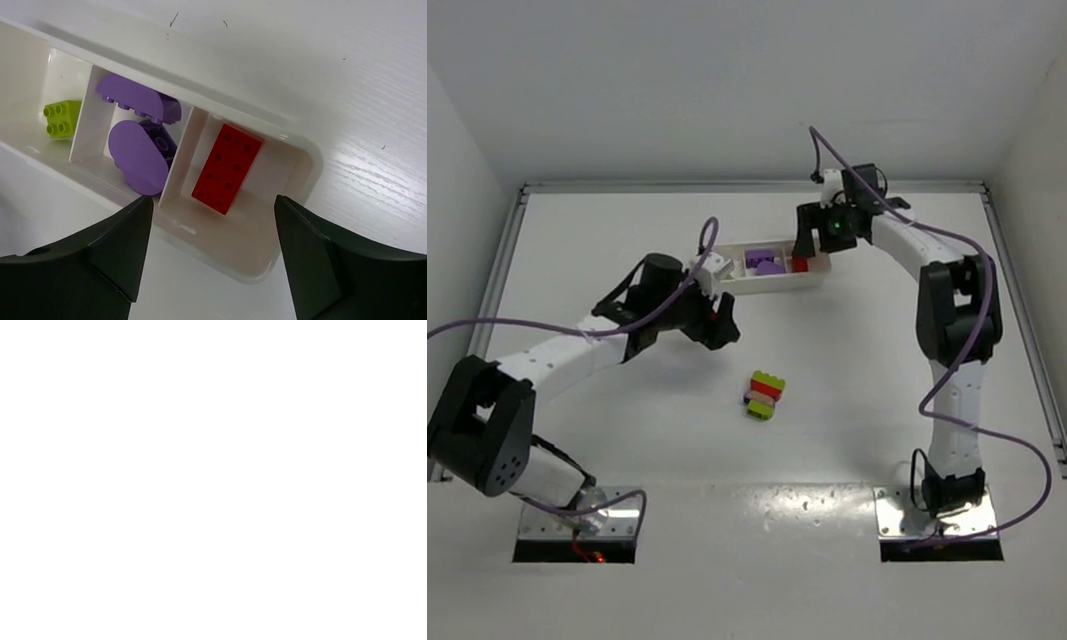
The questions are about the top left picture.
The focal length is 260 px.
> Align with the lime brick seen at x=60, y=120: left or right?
left
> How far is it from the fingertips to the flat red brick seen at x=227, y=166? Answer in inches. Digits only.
1.9
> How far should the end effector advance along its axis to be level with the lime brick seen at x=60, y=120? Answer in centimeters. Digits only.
10.6
